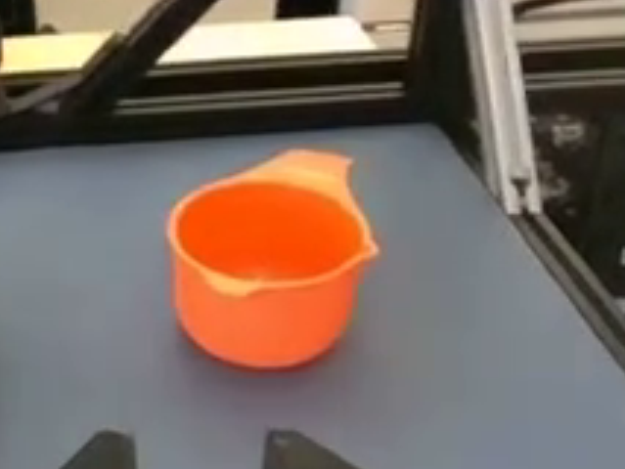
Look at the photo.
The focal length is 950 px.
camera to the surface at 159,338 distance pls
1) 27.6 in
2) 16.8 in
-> 2) 16.8 in
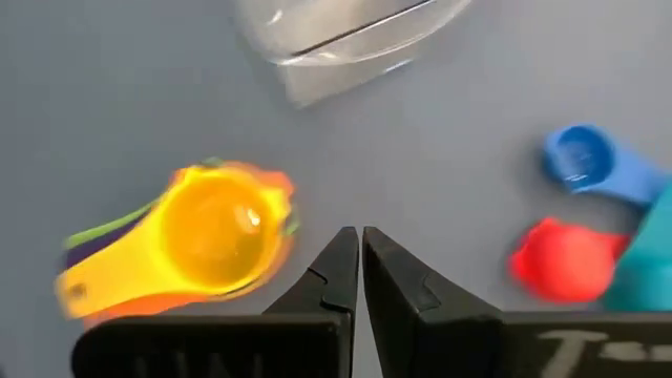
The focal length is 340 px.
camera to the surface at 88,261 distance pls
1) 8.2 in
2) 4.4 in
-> 1) 8.2 in
